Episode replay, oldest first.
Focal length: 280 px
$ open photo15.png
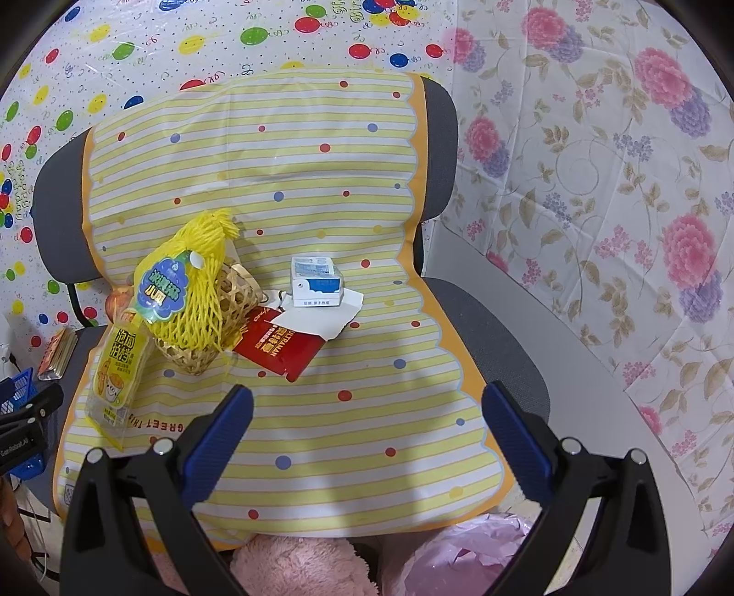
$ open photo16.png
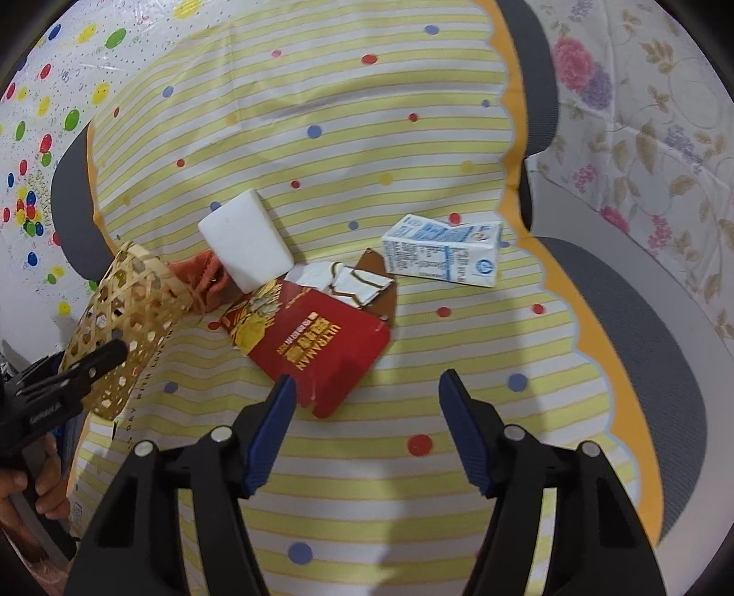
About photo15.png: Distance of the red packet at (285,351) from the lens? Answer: 31.2 cm.
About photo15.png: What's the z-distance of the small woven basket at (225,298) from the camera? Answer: 29.1 cm.
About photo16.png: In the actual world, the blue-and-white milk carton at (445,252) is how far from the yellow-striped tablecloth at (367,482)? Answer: 18.6 cm.
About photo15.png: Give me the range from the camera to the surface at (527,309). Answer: 55.8 cm.
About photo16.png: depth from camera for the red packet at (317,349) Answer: 19.7 cm.
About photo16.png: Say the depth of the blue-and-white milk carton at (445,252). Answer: 23.2 cm.
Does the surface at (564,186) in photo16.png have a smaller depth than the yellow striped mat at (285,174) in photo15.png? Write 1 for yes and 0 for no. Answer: 0
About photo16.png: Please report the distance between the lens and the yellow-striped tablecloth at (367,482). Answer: 14.4 cm.
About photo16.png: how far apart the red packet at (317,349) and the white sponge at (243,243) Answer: 15.4 cm.
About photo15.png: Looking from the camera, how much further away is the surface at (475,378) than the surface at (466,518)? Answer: 8.0 cm.
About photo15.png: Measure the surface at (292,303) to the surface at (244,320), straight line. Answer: 7.3 cm.
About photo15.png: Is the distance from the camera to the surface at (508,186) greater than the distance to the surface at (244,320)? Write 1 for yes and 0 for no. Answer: 1
